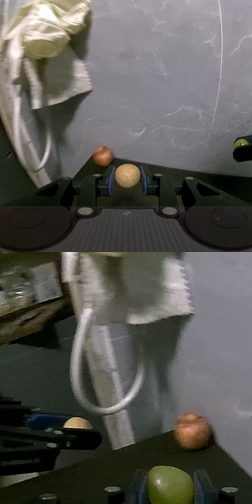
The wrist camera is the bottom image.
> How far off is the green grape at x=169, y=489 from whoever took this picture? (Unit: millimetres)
roughly 131 mm
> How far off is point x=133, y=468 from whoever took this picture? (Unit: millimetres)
roughly 500 mm
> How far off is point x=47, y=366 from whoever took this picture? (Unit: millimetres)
roughly 1117 mm
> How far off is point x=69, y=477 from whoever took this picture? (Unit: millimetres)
roughly 510 mm
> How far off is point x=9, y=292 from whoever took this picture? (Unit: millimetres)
roughly 1834 mm
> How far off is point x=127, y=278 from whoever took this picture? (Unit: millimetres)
roughly 503 mm
